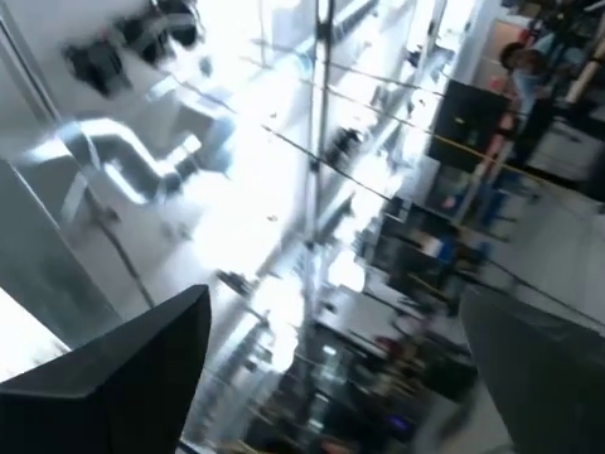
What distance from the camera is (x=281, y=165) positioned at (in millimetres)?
3926

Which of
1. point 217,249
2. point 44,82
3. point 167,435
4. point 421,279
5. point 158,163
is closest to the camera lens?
point 167,435

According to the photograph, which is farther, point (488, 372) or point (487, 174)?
point (487, 174)

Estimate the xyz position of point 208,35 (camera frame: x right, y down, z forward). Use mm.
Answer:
(-619, -1260, 2699)

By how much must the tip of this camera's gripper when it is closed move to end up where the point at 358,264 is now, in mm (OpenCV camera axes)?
(709, 458, 5139)

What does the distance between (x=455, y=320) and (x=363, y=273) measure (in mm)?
1227

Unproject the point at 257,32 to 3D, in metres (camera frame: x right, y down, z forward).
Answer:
(-0.326, -1.423, 2.990)

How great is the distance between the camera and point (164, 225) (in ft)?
10.246

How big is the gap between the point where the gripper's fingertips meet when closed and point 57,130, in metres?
2.543

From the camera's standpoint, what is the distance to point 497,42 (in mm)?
3865

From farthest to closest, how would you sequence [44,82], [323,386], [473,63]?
[323,386] > [473,63] > [44,82]

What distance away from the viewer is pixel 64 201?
2.412m

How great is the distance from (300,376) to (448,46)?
13.977 ft

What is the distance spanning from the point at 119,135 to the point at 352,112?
2522 millimetres

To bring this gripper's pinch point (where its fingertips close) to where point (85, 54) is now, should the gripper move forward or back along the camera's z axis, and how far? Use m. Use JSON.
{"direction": "forward", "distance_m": 2.003}

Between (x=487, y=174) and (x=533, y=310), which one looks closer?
(x=533, y=310)

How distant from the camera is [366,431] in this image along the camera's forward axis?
16.573ft

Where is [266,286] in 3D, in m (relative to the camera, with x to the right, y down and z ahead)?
(-0.411, 0.687, 4.695)

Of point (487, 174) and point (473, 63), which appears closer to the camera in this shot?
point (487, 174)

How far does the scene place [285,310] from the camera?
5263 millimetres

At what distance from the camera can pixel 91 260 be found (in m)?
2.733

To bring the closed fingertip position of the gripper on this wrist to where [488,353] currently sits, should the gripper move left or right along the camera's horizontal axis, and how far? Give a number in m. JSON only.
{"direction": "right", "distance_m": 0.033}

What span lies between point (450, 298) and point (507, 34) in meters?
2.764

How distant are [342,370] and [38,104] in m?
4.431

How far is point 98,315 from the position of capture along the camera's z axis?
8.422ft

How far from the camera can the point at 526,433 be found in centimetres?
8.2

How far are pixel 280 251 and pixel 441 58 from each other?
8.707ft
